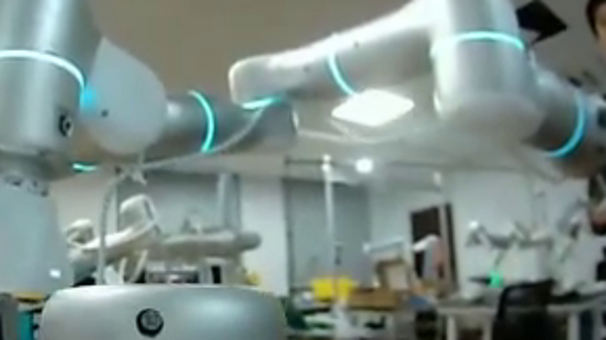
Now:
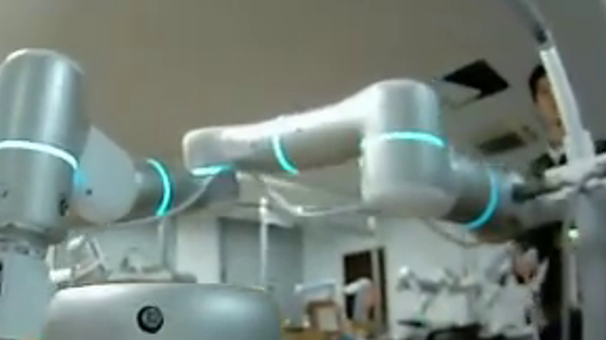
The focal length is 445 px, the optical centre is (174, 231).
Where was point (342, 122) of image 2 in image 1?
[406, 31]
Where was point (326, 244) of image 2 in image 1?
[392, 201]
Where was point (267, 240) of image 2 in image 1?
[332, 199]
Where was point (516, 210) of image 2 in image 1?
[603, 137]
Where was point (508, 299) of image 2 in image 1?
[580, 252]
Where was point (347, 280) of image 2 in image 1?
[415, 237]
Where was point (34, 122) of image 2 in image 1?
[27, 29]
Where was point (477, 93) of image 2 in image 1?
[537, 35]
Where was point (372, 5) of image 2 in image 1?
out of view
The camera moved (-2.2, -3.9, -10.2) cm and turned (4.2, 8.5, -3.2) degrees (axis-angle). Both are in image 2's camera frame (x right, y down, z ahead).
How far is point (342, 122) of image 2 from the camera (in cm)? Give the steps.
Same point in image 1: (406, 31)
Lens distortion: too large to triangulate
Estimated depth ≈ 59.8 cm
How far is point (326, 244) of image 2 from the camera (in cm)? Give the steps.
Same point in image 1: (392, 201)
Lens distortion: too large to triangulate
Estimated depth ≈ 529.7 cm
